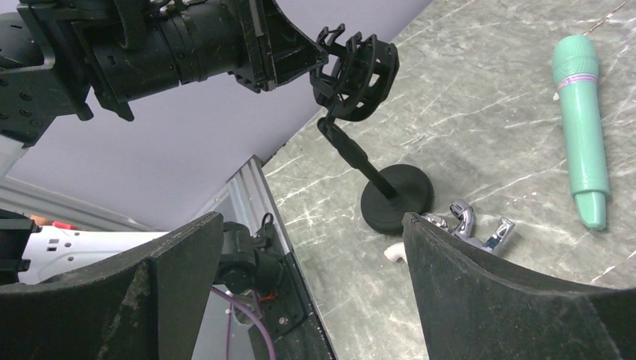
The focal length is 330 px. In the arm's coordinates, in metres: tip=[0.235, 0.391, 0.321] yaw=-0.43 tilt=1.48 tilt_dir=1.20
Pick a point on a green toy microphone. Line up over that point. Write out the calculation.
Green toy microphone: at (575, 60)
Spot straight below the gripper: (479, 322)
Offset right in the picture ≈ 0.184 m
Offset up in the picture ≈ 0.255 m
Picture right, in the arm's axes = (cos(yaw), sin(yaw)) = (cos(-0.43), sin(-0.43)) = (0.909, -0.417)
Picture up, in the arm's axes = (-sin(yaw), cos(yaw)) = (0.417, 0.909)
Move = offset right × picture right + offset up × picture up = 0.184 × (0.909, -0.417) + 0.255 × (0.417, 0.909) = (0.274, 0.155) m
Target = tip + move = (0.235, 0.391) + (0.274, 0.155) = (0.509, 0.546) m
Length of the move = √(0.274² + 0.155²) = 0.315 m
Lined up before moving (within 0.02 m)? 0.315 ≥ 0.02, so no
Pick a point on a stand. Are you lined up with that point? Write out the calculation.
Stand: at (398, 189)
Spot straight below the gripper: (479, 322)
Offset right in the picture ≈ -0.061 m
Offset up in the picture ≈ 0.180 m
Picture right, in the arm's axes = (cos(yaw), sin(yaw)) = (cos(-0.43), sin(-0.43)) = (0.909, -0.417)
Picture up, in the arm's axes = (-sin(yaw), cos(yaw)) = (0.417, 0.909)
Move = offset right × picture right + offset up × picture up = -0.061 × (0.909, -0.417) + 0.180 × (0.417, 0.909) = (0.020, 0.189) m
Target = tip + move = (0.235, 0.391) + (0.020, 0.189) = (0.255, 0.580) m
Length of the move = √(0.020² + 0.189²) = 0.190 m
Lined up (within 0.02 m)? 0.190 ≥ 0.02, so no
